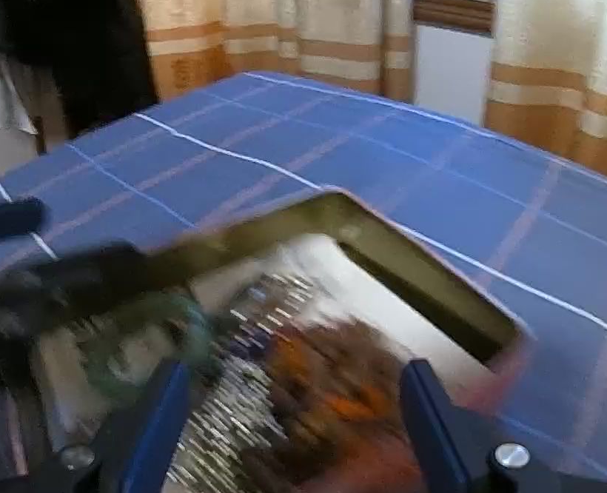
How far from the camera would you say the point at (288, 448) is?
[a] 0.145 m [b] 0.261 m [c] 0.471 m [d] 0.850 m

[a] 0.145 m

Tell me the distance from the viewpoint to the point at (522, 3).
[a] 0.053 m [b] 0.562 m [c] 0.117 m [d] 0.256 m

[b] 0.562 m

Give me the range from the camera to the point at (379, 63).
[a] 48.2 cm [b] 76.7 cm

[b] 76.7 cm

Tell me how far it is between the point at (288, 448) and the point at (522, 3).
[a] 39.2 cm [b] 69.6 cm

[b] 69.6 cm

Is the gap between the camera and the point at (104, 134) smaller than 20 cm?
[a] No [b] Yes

[a] No

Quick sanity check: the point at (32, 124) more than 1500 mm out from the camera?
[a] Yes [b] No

[b] No

